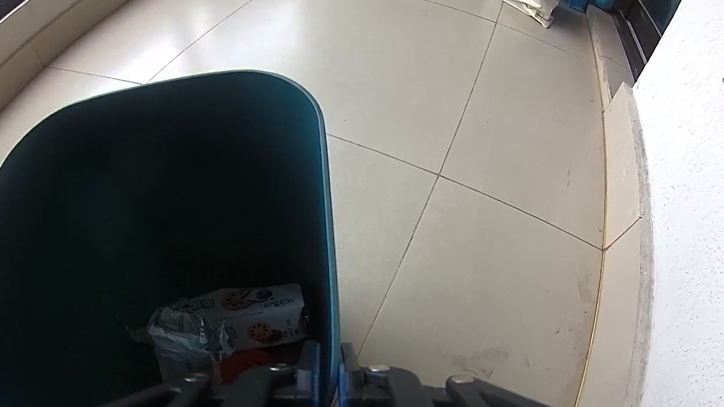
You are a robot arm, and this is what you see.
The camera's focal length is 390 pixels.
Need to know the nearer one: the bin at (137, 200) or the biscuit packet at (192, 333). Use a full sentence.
Looking at the bin at (137, 200) and the biscuit packet at (192, 333), what sits nearer the lens is the bin.
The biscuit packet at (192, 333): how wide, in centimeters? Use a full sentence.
A grasp on the biscuit packet at (192, 333) requires a jaw opening of about 6.4 centimeters.
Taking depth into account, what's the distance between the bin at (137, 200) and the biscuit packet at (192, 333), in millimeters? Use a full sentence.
The 3D distance between the bin at (137, 200) and the biscuit packet at (192, 333) comes to 144 millimeters.
